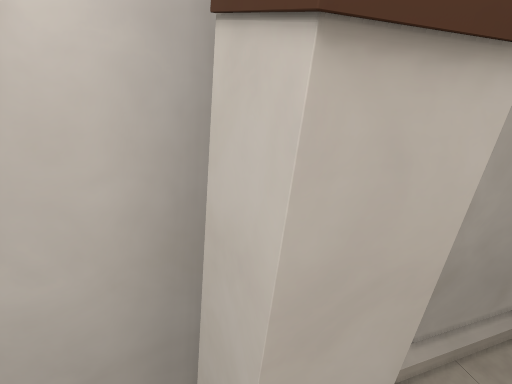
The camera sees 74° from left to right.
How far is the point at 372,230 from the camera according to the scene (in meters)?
0.45

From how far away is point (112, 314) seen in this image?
3.096 ft

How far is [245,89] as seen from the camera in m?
0.47

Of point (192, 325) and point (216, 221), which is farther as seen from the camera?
point (192, 325)

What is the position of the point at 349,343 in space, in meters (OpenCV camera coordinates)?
(0.153, 0.248, 0.554)

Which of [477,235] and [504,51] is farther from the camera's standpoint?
[477,235]

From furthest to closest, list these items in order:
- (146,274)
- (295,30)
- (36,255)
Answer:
(146,274)
(36,255)
(295,30)

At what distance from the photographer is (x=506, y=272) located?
179.0cm

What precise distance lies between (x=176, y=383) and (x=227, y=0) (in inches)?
46.60

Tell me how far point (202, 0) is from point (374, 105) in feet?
1.66

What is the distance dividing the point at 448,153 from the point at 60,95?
0.69 m

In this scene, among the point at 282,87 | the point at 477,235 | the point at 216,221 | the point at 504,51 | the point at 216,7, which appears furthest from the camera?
the point at 477,235

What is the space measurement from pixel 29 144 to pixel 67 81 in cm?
15.2

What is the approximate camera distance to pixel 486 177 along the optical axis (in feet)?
4.42

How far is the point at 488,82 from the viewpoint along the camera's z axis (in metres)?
0.41

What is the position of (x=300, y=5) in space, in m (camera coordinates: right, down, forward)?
(0.041, -0.170, 0.309)

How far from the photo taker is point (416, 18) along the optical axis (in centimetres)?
32.7

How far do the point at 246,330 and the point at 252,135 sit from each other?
305 millimetres

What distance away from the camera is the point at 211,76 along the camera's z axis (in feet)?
2.52

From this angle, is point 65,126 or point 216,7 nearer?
point 216,7

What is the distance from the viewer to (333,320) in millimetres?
508

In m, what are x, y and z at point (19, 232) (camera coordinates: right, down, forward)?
(-0.526, 0.090, 0.753)

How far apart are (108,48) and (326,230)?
22.07 inches
